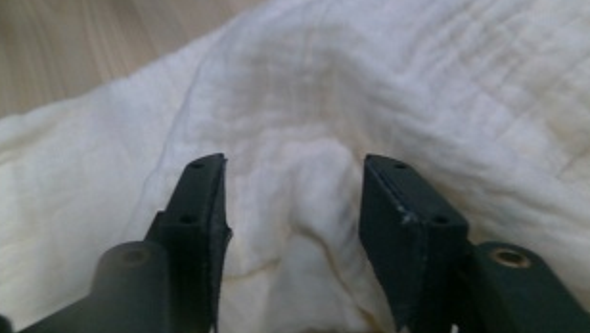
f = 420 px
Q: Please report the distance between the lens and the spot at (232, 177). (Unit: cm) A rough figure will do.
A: 12 centimeters
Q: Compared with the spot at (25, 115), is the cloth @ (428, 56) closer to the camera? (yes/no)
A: Yes
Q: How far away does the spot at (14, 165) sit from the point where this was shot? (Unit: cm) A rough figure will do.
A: 16 centimeters
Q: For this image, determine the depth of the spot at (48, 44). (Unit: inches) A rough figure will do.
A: 8 inches
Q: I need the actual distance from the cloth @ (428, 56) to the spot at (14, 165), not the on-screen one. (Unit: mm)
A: 161 millimeters
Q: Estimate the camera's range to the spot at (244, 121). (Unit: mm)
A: 118 millimeters
